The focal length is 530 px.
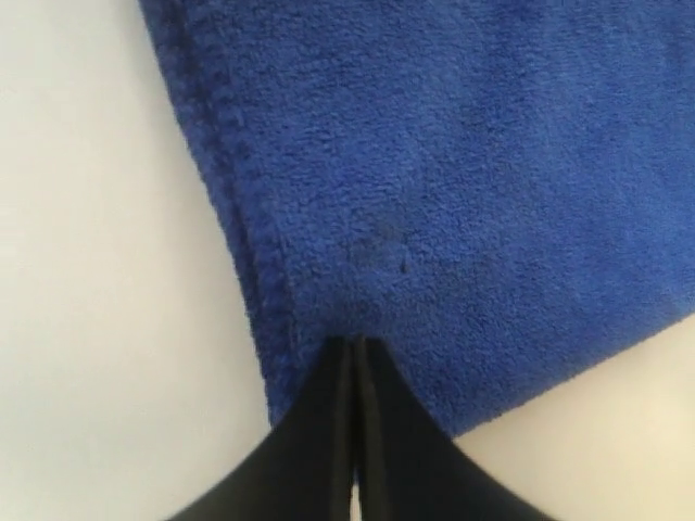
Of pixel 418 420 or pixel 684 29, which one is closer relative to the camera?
pixel 418 420

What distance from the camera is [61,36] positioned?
9.7cm

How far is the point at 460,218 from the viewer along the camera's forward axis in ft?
0.433

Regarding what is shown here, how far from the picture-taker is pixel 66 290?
10.1 cm

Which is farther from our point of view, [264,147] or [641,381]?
[641,381]

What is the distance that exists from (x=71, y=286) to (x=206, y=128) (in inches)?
1.56

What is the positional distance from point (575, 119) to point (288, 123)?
8.1 centimetres

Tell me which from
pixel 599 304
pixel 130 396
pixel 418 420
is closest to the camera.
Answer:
pixel 418 420

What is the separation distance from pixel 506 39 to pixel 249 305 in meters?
0.091

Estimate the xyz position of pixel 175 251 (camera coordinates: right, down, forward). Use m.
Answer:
(-0.035, 0.003, 0.109)

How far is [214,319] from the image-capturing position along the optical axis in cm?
11.3

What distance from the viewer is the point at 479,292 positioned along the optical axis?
0.442ft

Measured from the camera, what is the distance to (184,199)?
109 millimetres

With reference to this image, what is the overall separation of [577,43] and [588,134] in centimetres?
2.4

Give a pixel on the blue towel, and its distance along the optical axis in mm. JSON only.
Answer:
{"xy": [455, 162], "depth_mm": 132}

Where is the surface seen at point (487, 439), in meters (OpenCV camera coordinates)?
(0.038, 0.055, 0.146)

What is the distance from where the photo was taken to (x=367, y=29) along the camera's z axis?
0.395 feet

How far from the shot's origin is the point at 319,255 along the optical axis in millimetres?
116
